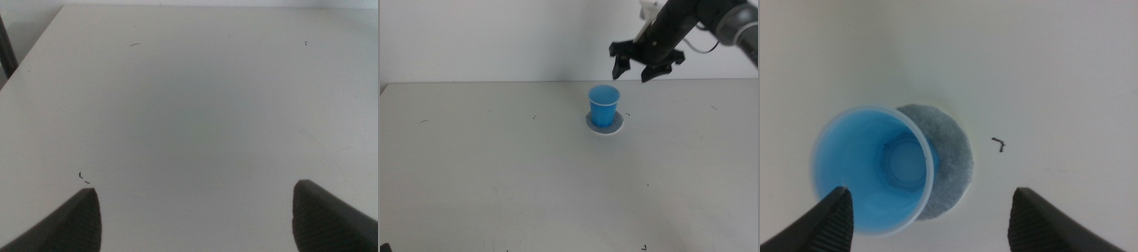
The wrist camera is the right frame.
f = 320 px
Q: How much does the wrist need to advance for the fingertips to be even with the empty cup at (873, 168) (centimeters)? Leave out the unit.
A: 12.2
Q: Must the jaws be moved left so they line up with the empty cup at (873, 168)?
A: yes
